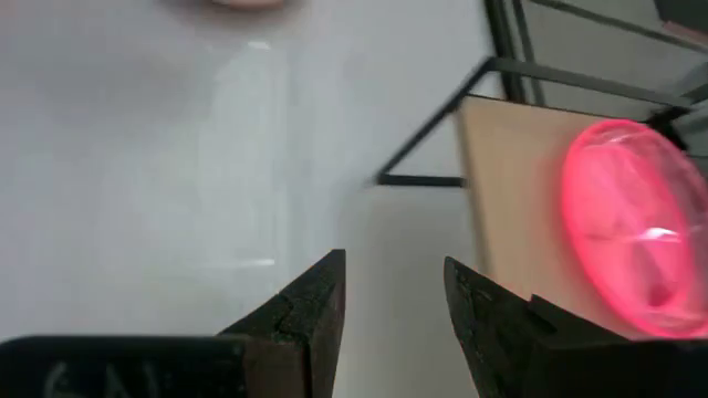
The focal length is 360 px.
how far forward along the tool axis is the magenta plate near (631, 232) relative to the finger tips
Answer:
around 136 mm
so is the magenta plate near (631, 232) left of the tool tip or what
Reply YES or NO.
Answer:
NO
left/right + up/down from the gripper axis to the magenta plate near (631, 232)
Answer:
185 mm right, then 55 mm down
